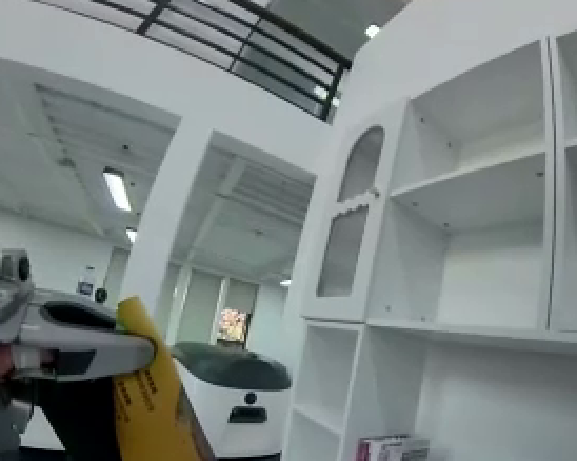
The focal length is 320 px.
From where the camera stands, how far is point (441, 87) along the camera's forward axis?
760 mm

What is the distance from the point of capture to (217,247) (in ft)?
14.616

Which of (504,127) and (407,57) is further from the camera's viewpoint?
(407,57)

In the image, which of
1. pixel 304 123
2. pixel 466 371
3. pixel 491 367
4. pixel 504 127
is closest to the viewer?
pixel 491 367

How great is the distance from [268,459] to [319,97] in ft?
8.372

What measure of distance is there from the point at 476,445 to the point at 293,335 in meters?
1.284

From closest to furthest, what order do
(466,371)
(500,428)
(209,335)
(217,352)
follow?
(500,428) < (466,371) < (217,352) < (209,335)

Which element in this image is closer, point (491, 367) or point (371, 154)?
point (491, 367)

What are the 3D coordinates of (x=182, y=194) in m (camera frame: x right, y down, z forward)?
(-0.628, -0.219, 2.029)

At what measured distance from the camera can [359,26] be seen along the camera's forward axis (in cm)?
426.7

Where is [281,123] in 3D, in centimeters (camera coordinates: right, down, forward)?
(-7.1, -74.2, 233.8)

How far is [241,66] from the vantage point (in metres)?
2.631

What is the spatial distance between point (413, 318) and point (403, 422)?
0.266 meters

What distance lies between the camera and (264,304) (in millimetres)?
4626

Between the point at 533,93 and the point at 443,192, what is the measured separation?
0.359 m

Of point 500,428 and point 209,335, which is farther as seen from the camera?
point 209,335

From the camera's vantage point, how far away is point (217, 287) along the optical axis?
4.783 meters

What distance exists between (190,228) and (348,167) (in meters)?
3.638

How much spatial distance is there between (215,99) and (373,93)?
39.71 inches

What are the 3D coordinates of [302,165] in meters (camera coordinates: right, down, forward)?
(0.084, -0.451, 2.320)

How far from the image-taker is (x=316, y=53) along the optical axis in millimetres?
2790

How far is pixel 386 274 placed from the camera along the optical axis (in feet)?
2.324

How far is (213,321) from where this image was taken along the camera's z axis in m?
4.649
